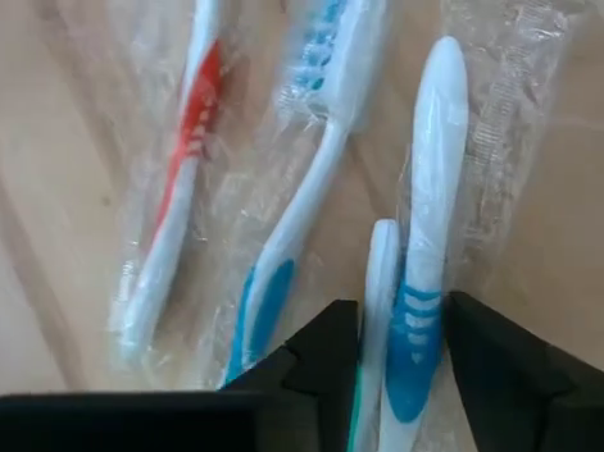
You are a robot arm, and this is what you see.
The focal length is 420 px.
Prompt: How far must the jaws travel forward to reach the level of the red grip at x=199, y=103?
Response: 2.5cm

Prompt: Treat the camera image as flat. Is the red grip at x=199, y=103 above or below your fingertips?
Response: above

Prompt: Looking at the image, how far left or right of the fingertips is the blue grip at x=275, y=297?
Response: 3.3cm left

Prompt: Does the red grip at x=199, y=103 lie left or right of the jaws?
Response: left

